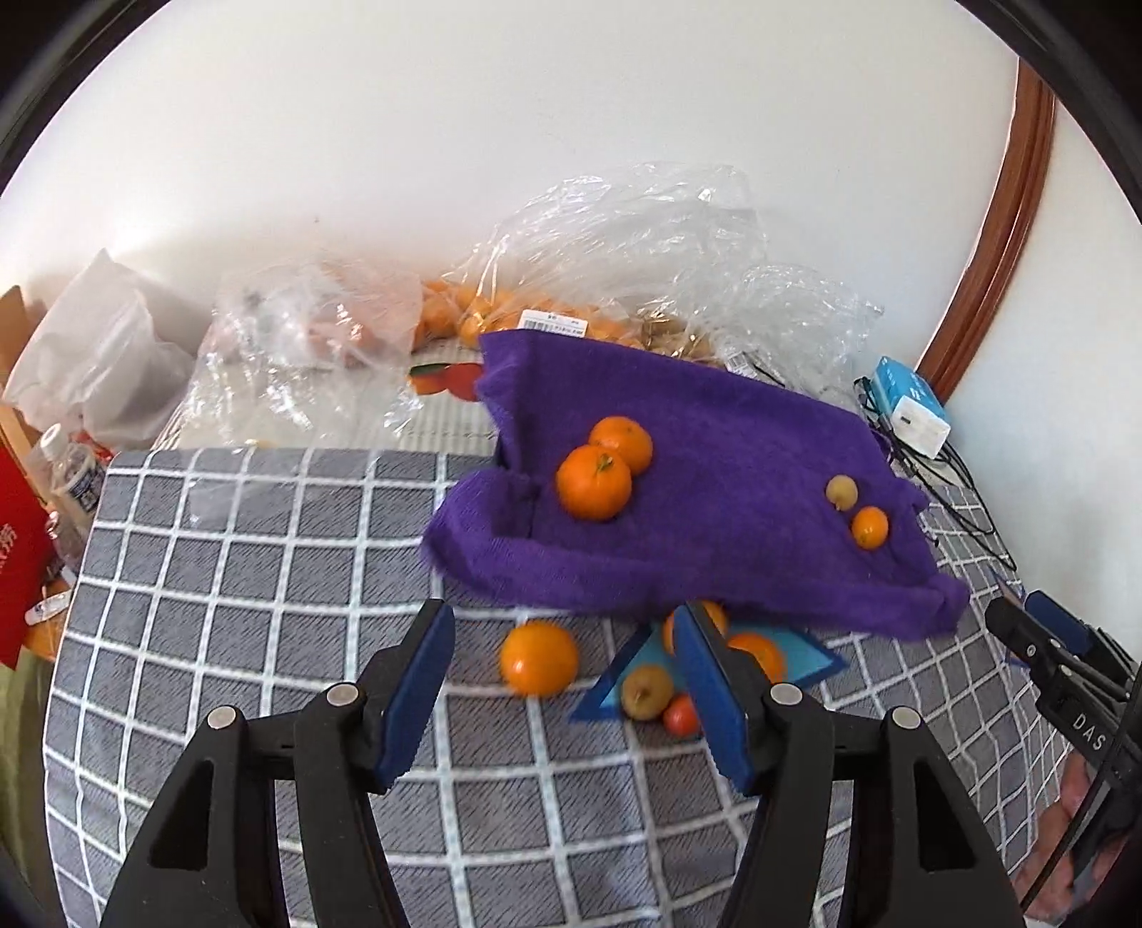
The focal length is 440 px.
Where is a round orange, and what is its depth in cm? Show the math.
Position in the image: (541, 652)
Opposite edges: (499, 658), (578, 658)
Span in the image = 578 - 499 = 79 px
Physical span ≈ 3.3 cm
Distance from the camera = focal length × physical span / span in the image = 440 × 3.3 / 79 = 18.4 cm
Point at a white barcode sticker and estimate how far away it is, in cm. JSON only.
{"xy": [537, 320], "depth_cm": 34.9}
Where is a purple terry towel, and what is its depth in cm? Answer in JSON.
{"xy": [731, 520], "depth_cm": 27.4}
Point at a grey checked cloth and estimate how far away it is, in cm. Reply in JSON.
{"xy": [248, 581], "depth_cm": 18.4}
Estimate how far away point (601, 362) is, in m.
0.329
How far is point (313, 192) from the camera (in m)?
0.299
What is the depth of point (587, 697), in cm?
18.8
